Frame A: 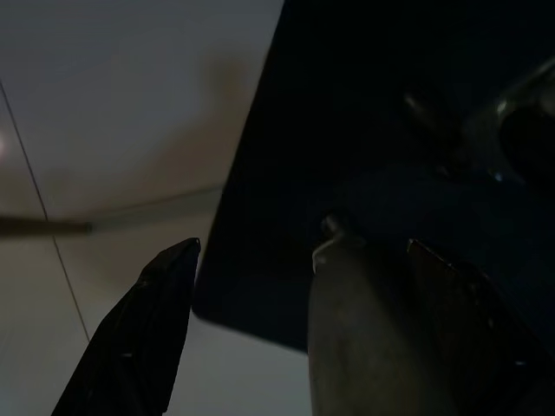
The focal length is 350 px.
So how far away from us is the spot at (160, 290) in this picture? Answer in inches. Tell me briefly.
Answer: Around 3.2 inches.
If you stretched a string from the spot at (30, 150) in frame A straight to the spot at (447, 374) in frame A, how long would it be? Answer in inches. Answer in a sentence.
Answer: My estimate is 32.2 inches.
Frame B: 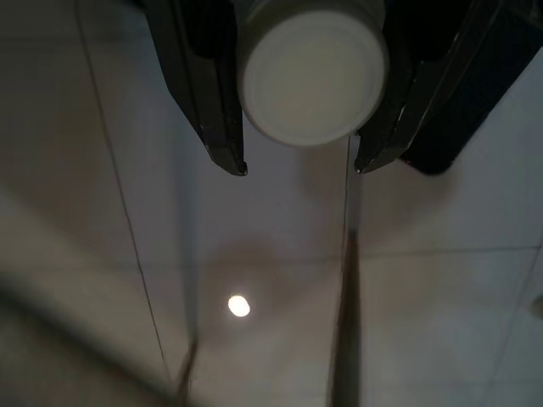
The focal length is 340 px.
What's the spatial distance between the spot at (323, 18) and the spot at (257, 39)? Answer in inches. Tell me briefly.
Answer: Around 0.6 inches, point to point.
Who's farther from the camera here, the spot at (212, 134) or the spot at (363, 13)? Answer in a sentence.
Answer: My answer is the spot at (212, 134).
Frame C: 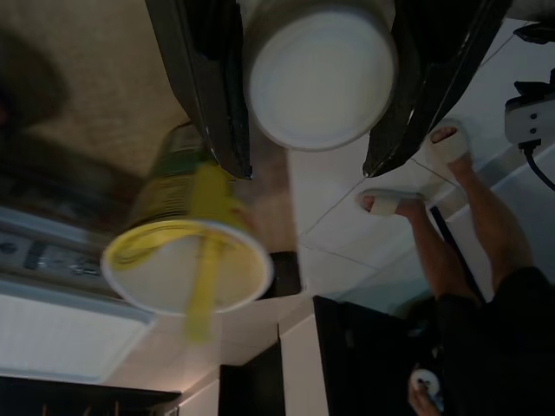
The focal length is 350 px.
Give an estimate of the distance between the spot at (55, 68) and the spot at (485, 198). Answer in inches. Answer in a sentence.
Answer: My estimate is 48.6 inches.
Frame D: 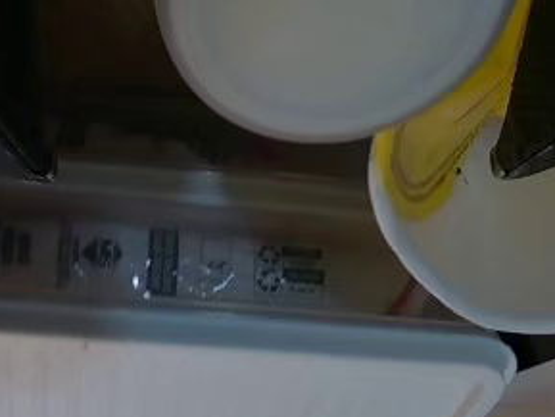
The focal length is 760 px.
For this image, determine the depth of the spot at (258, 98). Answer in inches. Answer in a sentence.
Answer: It's roughly 3.3 inches from the lens.
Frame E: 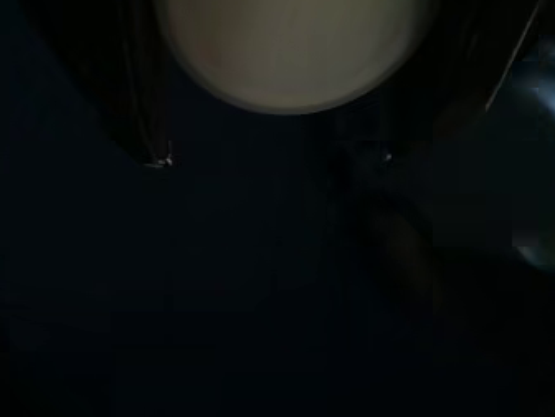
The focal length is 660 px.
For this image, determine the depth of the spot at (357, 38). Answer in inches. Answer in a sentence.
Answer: That's 3.3 inches.
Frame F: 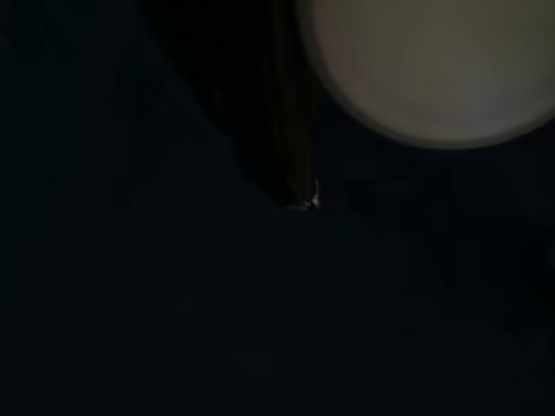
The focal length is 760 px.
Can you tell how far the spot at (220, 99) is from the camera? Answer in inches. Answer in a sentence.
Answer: I'd say 3.4 inches.
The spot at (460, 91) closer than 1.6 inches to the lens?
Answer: Nope
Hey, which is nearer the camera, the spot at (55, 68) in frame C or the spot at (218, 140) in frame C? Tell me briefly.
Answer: Should be the spot at (218, 140) in frame C.
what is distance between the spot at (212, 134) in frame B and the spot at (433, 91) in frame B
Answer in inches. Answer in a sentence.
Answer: I'd say 2.0 inches.
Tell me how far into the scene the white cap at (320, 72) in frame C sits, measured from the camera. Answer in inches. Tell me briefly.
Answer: Approximately 2.8 inches.
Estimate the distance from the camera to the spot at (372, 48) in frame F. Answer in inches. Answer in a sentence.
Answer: It's 3.1 inches away.
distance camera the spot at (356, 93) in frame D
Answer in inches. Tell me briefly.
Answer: 3.4 inches.
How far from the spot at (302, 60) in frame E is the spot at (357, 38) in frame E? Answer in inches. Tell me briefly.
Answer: Roughly 0.3 inches in a straight line.
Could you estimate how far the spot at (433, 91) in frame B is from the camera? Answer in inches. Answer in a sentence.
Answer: That's 2.8 inches.
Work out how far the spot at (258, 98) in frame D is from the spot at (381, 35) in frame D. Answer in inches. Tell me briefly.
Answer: Estimated: 0.6 inches.
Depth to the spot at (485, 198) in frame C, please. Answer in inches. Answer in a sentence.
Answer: The depth is 44.3 inches.
